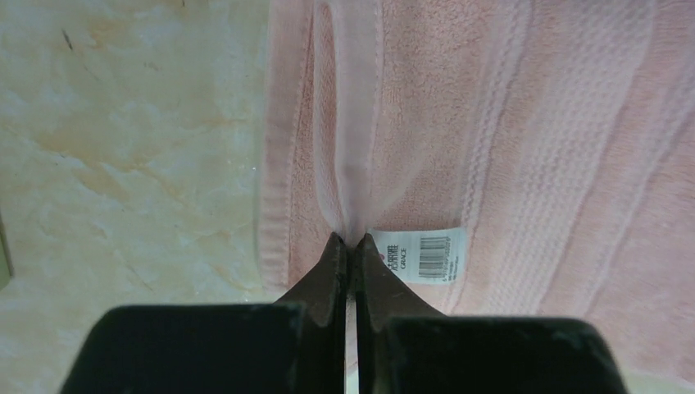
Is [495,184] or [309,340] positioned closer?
[309,340]

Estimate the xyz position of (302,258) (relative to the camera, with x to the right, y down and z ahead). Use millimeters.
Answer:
(-27, 32, 187)

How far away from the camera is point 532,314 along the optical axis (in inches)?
1.30

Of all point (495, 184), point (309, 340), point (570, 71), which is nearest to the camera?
point (309, 340)

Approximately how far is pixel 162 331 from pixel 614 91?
17.4 cm

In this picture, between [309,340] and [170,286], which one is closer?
[309,340]

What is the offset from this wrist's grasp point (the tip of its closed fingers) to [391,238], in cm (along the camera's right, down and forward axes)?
(1.8, 0.1, 2.3)

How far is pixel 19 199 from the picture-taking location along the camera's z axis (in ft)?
0.614

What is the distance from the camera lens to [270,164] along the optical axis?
17.0cm

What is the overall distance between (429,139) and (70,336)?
255 mm

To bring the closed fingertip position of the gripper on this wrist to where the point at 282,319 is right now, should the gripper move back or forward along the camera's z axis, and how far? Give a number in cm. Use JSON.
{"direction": "back", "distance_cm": 11.7}

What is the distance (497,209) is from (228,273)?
14.6 cm

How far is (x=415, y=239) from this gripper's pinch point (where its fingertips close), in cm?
3.8

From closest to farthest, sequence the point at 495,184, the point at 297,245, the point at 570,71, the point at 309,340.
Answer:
1. the point at 309,340
2. the point at 570,71
3. the point at 495,184
4. the point at 297,245

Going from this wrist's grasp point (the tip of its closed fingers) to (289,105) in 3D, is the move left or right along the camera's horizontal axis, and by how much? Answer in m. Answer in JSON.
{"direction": "left", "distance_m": 0.028}

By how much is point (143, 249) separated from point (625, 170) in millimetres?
244

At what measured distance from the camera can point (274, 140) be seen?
165 millimetres

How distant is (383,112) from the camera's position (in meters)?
0.152

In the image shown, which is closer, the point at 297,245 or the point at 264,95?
the point at 264,95

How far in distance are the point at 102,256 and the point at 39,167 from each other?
0.056 meters

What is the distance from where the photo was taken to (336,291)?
87 millimetres

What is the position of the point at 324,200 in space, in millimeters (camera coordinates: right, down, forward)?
(-14, 2, 171)

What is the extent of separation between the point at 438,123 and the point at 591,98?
0.203 feet

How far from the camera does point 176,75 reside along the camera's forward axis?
6.18 inches

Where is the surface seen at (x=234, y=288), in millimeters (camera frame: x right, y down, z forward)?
(-67, 52, 201)

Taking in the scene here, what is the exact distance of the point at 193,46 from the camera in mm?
152

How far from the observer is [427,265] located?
17.7 cm
